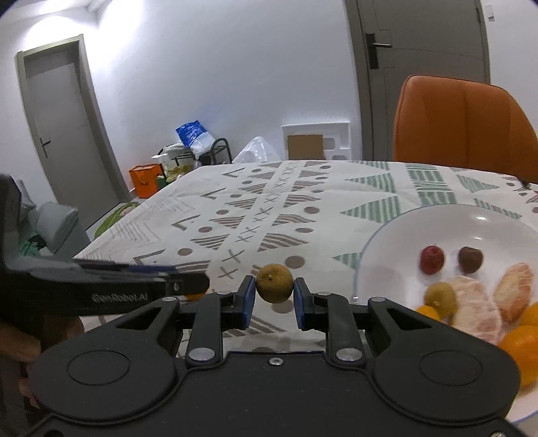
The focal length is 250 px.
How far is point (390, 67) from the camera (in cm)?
115.4
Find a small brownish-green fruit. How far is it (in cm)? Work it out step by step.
Pixel: (274, 283)
Endpoints: (274, 264), (274, 304)
Apparent span = 304 − 264 = 40 px
Physical span ≈ 2.2 cm
Distance = focal length × physical span / apparent span = 250 × 2.2 / 40 = 13.8 cm
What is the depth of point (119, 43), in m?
1.565
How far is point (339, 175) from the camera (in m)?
0.373
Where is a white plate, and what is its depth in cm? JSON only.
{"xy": [397, 229], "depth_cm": 19.8}
